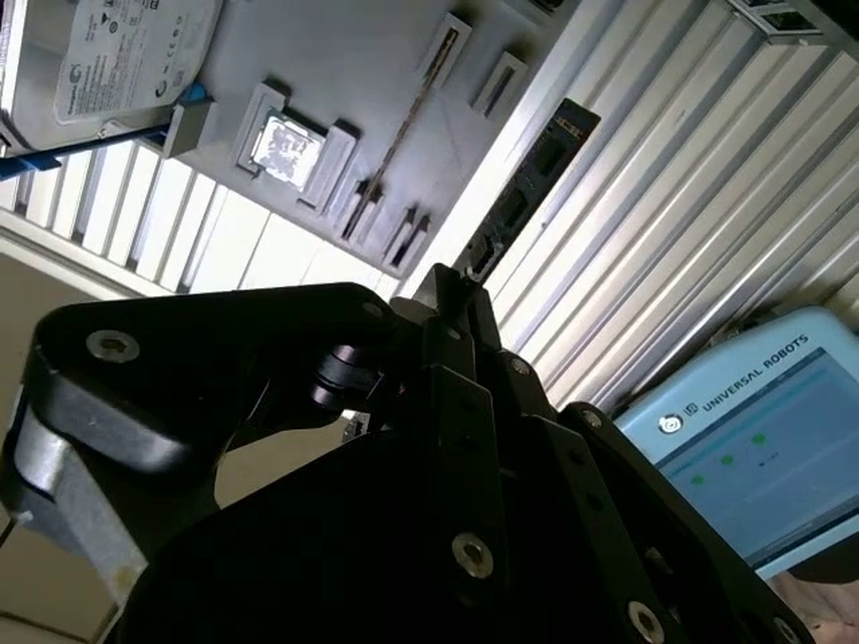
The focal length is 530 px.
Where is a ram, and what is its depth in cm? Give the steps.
Pixel: (526, 181)
Edge pixels: (471, 266), (583, 108)
Size in pixels = sqrt((583 - 471)^2 + (266 - 108)^2) = 194 px
Real size: about 5.2 cm
Distance from the camera = focal length * real size / size in pixels = 530 * 5.2 / 194 = 14.2 cm
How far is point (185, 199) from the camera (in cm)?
35.8
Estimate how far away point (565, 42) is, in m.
0.302
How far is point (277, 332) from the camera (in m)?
0.089
